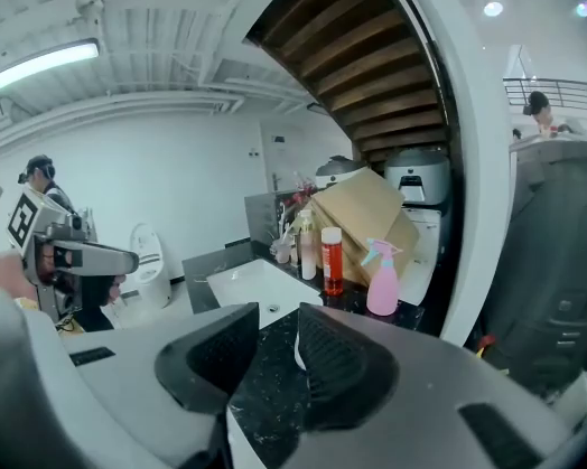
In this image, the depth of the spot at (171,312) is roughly 1.6 m.
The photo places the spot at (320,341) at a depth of 0.1 m.
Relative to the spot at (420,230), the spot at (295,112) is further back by 2.2 m.
